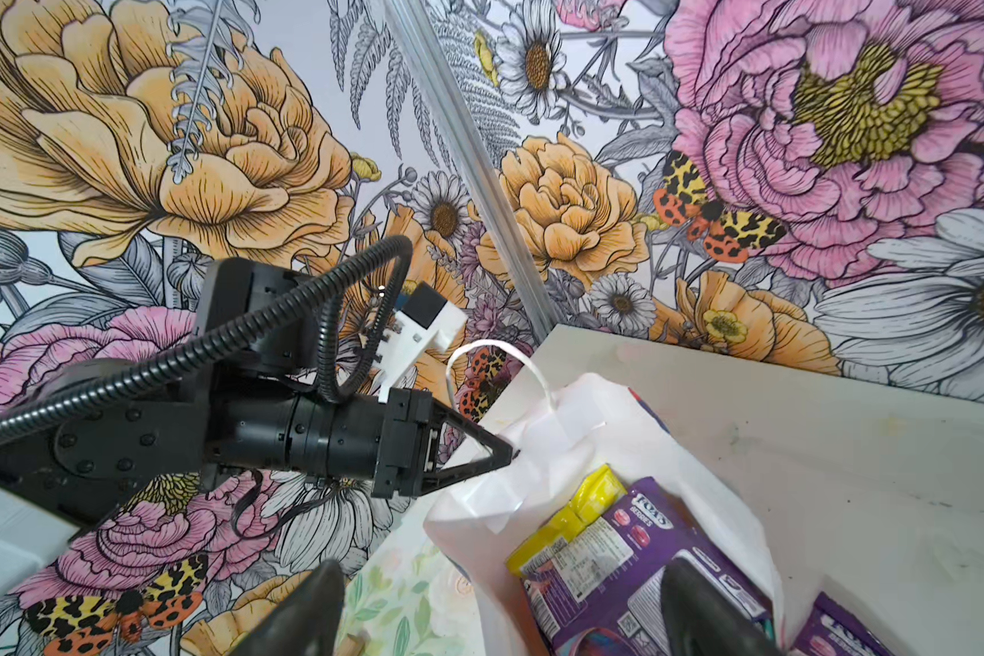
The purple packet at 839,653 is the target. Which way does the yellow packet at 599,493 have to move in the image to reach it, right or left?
Right
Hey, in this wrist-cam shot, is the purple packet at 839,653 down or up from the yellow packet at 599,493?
Down
